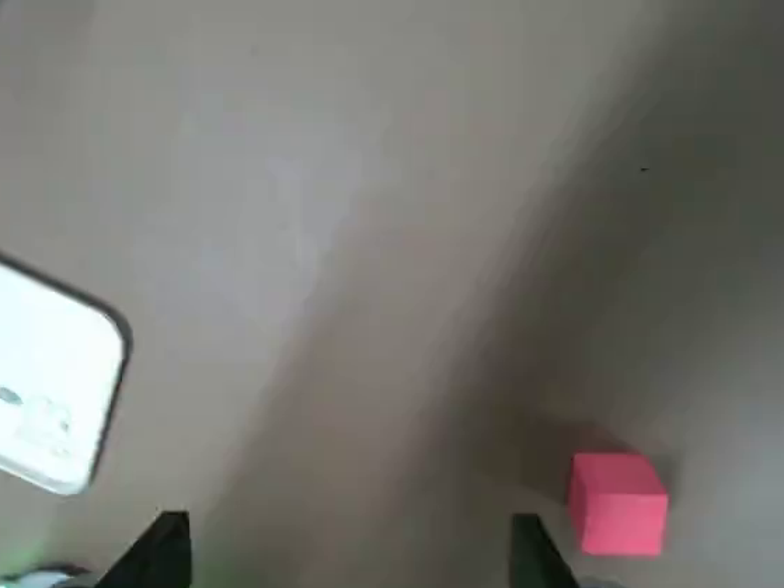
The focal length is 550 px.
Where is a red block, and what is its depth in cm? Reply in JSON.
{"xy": [619, 498], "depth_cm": 42.5}
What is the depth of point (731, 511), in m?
0.47
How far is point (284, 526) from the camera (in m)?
0.54
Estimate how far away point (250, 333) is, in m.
0.47
